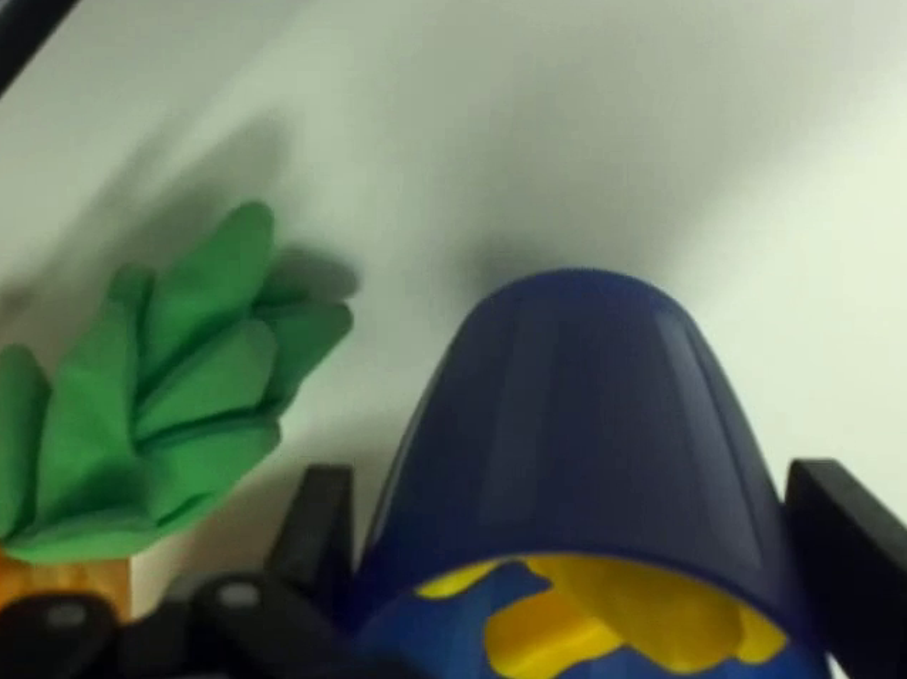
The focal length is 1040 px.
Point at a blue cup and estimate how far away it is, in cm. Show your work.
Location: (582, 433)
Edges: (378, 507), (779, 507)
Size in the image = 779 − 378 = 401 px
Actual size ≈ 5.7 cm
Distance from the camera = focal length × actual size / size in the image = 1040 × 5.7 / 401 = 14.8 cm
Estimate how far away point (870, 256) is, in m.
0.21
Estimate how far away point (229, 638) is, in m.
0.11
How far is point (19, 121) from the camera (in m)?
0.20
